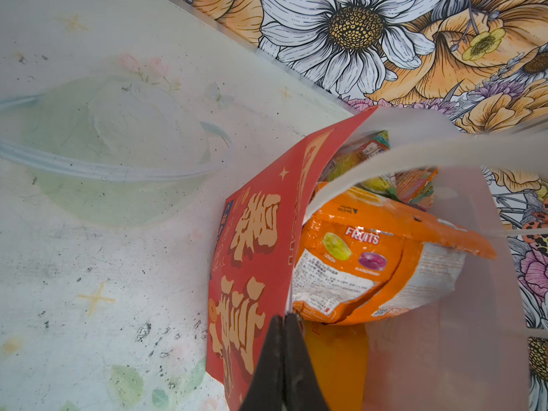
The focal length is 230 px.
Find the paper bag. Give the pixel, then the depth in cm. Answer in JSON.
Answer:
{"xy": [248, 267], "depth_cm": 15.8}

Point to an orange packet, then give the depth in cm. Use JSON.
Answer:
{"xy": [373, 256], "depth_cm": 14.4}

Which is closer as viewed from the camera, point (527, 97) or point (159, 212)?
point (159, 212)

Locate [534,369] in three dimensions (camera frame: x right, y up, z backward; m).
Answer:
(0.607, -0.357, -0.521)

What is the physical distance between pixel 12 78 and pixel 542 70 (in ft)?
2.928

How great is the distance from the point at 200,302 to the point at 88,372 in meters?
0.115

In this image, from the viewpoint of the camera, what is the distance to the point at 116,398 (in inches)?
9.81

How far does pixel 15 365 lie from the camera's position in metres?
0.222

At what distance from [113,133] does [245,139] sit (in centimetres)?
18.2

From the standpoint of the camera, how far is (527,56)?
17.09 inches

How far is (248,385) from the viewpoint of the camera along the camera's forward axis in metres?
0.125

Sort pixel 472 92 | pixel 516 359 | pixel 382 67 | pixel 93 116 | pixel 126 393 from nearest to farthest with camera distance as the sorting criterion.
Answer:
pixel 516 359 → pixel 126 393 → pixel 93 116 → pixel 382 67 → pixel 472 92

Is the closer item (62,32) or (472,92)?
(62,32)

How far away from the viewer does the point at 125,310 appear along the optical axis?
26.8 cm

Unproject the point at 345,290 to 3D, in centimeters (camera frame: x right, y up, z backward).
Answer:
(4.9, -5.4, -15.7)

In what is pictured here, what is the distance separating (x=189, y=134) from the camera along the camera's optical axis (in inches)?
13.75

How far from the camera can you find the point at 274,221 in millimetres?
142

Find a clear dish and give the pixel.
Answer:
(99, 149)

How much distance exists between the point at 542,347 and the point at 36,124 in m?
1.002

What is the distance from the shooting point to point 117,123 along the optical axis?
1.003ft
